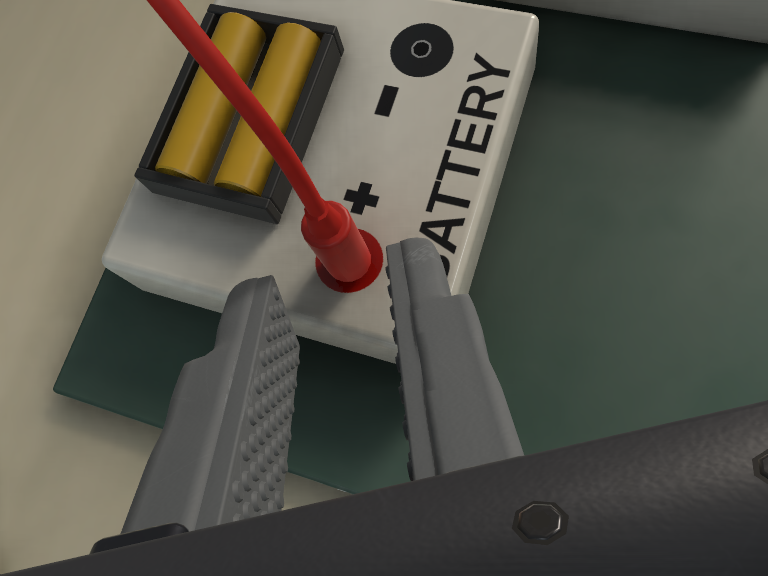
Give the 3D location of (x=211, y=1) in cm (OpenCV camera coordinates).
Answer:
(-6.4, -10.7, 25.9)

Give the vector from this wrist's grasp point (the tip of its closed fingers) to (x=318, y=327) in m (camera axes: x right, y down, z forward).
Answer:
(-0.007, 0.008, 0.025)

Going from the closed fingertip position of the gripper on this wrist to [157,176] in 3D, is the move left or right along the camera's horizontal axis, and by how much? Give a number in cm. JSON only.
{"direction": "left", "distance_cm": 5.1}

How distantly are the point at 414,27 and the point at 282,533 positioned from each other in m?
0.169

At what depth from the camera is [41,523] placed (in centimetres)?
20.9

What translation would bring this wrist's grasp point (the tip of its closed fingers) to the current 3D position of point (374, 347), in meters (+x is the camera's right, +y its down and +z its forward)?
(0.007, 0.013, 0.025)

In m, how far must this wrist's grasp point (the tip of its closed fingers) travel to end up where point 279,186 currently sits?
0.043

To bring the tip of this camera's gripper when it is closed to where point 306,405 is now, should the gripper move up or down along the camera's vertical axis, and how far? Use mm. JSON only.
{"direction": "down", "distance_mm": 32}

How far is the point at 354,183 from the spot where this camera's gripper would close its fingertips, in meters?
0.045

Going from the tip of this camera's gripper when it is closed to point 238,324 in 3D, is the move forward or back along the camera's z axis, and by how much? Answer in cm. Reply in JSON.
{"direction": "back", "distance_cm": 2.2}

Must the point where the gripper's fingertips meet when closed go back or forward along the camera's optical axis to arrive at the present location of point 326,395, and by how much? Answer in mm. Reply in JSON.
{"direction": "forward", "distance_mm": 44}

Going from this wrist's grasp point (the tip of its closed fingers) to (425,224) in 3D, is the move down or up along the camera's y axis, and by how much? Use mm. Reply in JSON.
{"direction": "up", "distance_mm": 19}

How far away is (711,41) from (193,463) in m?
0.200

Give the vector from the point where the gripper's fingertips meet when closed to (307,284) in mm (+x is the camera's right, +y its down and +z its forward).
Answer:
(-11, -3, 27)

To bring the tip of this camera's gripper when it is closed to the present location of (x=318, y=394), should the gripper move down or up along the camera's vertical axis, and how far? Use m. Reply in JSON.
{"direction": "down", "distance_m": 0.029}

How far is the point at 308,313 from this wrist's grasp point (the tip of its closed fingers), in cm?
2.7

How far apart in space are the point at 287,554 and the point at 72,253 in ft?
0.657

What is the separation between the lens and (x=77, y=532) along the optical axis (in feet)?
0.677

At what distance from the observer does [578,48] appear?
22.1 cm

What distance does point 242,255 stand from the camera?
18.8 cm
